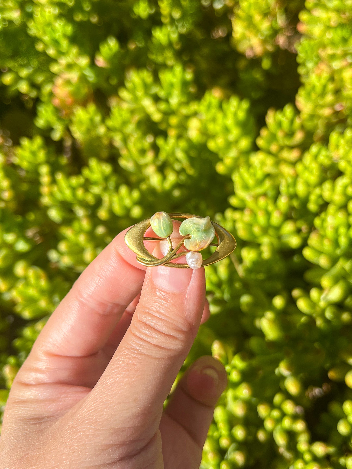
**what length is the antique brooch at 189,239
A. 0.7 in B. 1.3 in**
B

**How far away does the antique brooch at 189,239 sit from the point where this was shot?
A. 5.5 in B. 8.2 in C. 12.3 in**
A

